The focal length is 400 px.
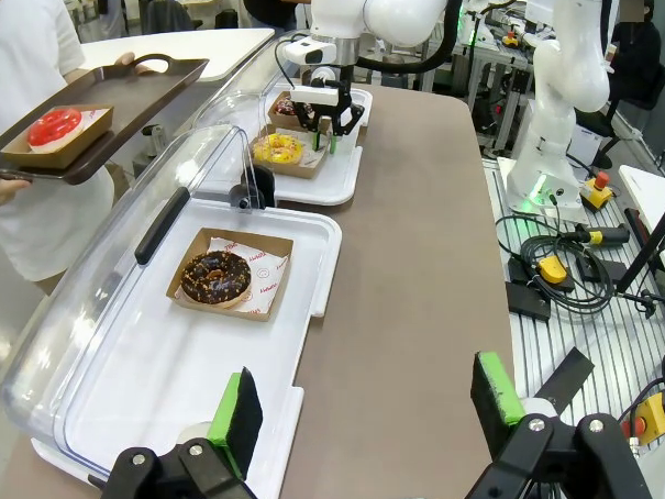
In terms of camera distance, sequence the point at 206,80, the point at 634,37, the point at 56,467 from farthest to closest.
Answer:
the point at 634,37, the point at 206,80, the point at 56,467

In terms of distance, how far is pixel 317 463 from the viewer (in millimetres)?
378

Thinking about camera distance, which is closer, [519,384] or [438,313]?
[438,313]

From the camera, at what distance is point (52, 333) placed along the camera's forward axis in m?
0.284

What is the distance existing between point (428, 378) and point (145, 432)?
0.335 m

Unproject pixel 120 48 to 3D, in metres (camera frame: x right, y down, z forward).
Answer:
(-0.901, -0.859, 1.379)

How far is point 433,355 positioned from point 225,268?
0.292m

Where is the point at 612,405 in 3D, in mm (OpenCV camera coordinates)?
(508, 279, 554)

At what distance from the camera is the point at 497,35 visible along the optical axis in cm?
217.0

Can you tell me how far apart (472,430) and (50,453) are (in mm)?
486

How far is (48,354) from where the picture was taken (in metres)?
0.269

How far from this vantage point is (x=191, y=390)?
1.374 ft

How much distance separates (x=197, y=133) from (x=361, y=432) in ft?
1.365

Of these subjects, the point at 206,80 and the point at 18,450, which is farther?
the point at 206,80

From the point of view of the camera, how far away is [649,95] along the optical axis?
68.96 inches

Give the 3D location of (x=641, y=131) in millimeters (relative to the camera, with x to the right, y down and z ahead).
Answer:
(3018, -1164, 2931)

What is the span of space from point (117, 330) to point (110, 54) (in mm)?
1417

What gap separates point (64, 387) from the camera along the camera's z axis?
0.817 feet

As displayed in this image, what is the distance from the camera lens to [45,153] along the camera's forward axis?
40.0 centimetres

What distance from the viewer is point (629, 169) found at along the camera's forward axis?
0.950 metres

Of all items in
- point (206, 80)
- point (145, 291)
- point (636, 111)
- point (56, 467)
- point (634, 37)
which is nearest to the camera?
point (56, 467)

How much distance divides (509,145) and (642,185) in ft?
5.335

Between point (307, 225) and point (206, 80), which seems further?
point (206, 80)
